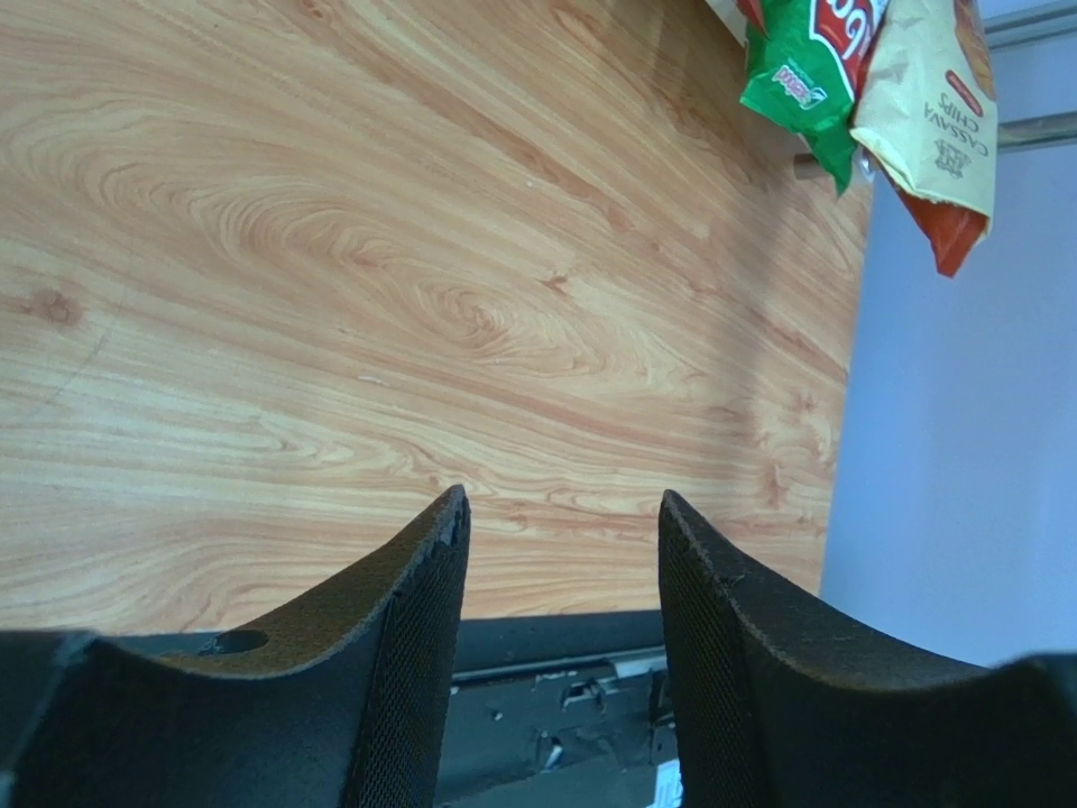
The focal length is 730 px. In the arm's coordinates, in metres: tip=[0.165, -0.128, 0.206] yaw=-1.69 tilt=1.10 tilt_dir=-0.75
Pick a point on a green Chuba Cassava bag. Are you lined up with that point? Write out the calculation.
Green Chuba Cassava bag: at (808, 52)
Spot straight below the gripper: (170, 433)
Error right in the picture ≈ 0.310 m
Error up in the picture ≈ 0.212 m
Picture right, in the arm's axes = (cos(yaw), sin(yaw)) = (cos(-1.69), sin(-1.69)) = (-0.119, -0.993)
Picture up, in the arm's axes = (-sin(yaw), cos(yaw)) = (0.993, -0.119)
Move = error right · picture right + error up · picture up = 0.310 · (-0.119, -0.993) + 0.212 · (0.993, -0.119) = (0.174, -0.333) m
New position = tip + move = (0.165, -0.128) + (0.174, -0.333) = (0.339, -0.461) m
Distance to move = √(0.174² + (-0.333)²) = 0.376 m
Lined up (within 0.02 m)? 0.376 ≥ 0.02, so no
